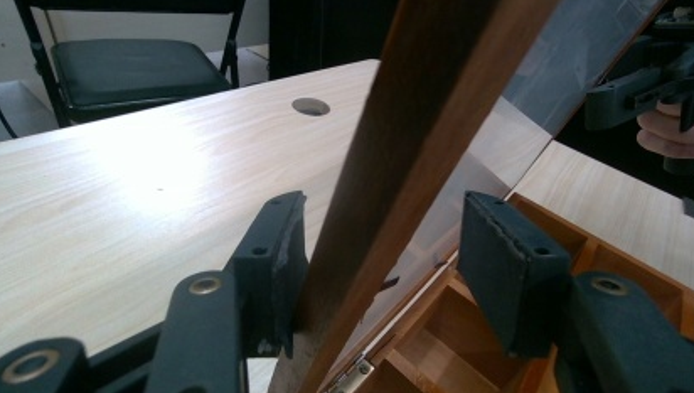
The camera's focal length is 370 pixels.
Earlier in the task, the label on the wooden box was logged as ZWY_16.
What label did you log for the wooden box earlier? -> The label I logged for the wooden box was ZWY_16.
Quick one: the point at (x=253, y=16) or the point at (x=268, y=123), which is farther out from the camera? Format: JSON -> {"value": "point at (x=253, y=16)"}
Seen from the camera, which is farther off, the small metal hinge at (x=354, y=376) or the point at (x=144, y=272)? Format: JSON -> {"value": "point at (x=144, y=272)"}
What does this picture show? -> It shows a gripper at the raised lid of a compartmented wooden box on a light-colored table.
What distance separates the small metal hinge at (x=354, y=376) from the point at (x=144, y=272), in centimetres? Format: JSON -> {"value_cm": 16.1}
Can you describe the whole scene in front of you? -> My dark gripper jaws are on either side of the wooden edge of an open lid with a clear panel, which belongs to a wooden box divided into compartments. The box sits on a pale wood-grain table with a round hole in its top. Behind the table is a black folding chair, and part of a hand and another dark device show at the right edge.
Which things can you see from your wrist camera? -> I can see a wooden compartment box with a clear-paneled lid, a light wood table, a black chair, my gripper jaws, and part of a hand holding a dark device.
